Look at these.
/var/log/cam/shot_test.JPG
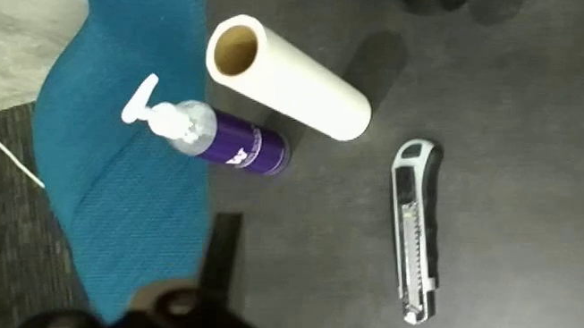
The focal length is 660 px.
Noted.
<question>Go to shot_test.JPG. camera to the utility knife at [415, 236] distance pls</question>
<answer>Somewhere near 58.6 centimeters.</answer>
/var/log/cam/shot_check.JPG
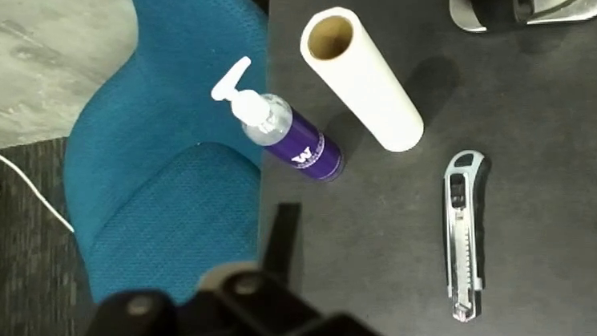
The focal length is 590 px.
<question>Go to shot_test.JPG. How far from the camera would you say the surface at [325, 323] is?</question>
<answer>Around 63.2 centimeters.</answer>
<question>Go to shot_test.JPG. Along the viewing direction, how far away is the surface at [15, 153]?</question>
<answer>Depth: 223.1 centimeters.</answer>
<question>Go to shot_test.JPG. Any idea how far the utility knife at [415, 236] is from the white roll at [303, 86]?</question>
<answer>Around 17.3 centimeters, point to point.</answer>
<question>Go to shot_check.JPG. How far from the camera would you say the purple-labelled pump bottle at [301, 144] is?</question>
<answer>Approximately 58.0 centimeters.</answer>
